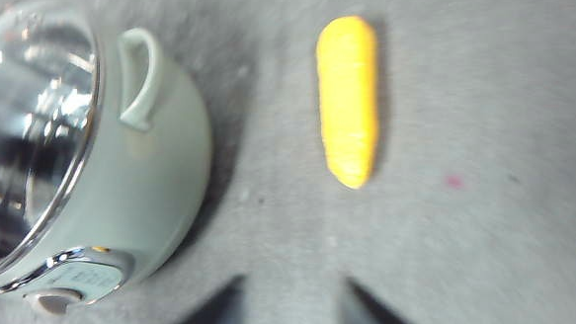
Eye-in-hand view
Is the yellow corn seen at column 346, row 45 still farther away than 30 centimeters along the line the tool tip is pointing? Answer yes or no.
No
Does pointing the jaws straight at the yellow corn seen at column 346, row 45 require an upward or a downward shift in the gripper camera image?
Up
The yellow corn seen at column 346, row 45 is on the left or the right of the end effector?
Right
